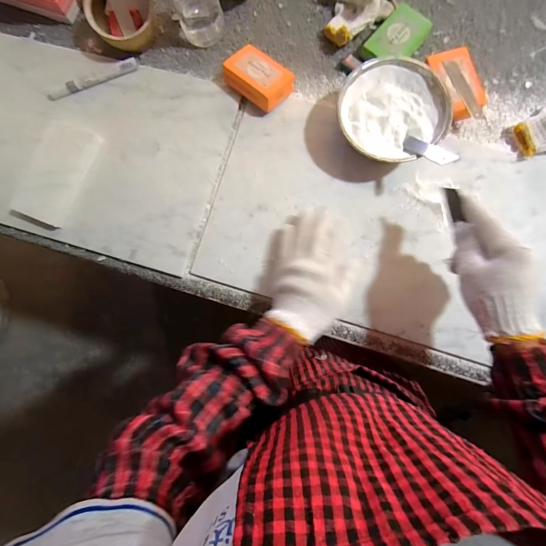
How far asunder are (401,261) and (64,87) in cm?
58.3

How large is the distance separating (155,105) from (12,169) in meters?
0.23

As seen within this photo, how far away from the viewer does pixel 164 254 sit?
0.44 metres

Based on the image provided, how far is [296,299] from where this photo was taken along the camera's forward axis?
370 millimetres

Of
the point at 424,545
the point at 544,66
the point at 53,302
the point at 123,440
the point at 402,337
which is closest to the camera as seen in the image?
the point at 424,545

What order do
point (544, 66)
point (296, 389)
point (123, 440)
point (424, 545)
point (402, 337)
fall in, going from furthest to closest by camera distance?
1. point (544, 66)
2. point (402, 337)
3. point (296, 389)
4. point (123, 440)
5. point (424, 545)

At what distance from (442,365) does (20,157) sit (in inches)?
27.24

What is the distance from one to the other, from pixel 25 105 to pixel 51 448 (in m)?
1.34

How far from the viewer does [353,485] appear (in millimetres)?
179

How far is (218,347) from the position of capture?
0.32m

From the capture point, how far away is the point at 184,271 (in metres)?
0.44

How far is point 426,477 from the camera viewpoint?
0.18 m

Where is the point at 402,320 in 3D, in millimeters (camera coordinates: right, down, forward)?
(179, 65, 421)

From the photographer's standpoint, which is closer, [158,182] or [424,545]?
[424,545]

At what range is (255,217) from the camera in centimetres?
44.5

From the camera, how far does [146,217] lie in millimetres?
443

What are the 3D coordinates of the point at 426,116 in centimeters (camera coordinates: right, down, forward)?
(21.1, -21.5, 41.6)

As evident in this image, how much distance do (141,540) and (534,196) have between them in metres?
0.59

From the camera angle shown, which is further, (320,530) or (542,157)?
(542,157)

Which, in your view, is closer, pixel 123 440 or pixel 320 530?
pixel 320 530

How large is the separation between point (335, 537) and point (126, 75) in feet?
2.04

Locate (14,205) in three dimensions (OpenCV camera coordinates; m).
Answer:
(-0.391, -0.102, 0.450)

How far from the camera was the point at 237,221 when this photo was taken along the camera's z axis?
0.45 m
